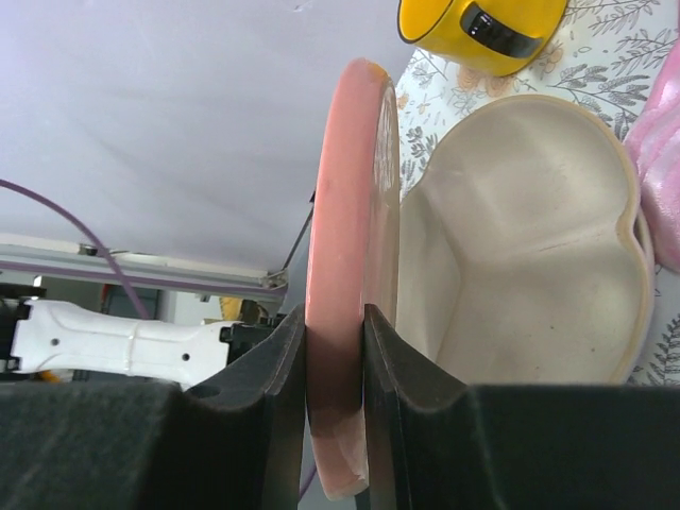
Input: What is the distance between the camera and the spot at pixel (588, 340) (cm)?
Output: ~20.5 centimetres
Input: What is the distance between the camera and the spot at pixel (260, 385) (cm)?
Output: ~7.8 centimetres
Input: What is the distance between the camera and the spot at pixel (601, 143) (cm)?
Output: ~19.5 centimetres
Input: What is the distance between the camera and the spot at pixel (394, 43) (cm)?
Output: ~49.1 centimetres
Input: What is the distance between the camera and the spot at pixel (123, 233) (cm)?
Output: ~66.2 centimetres
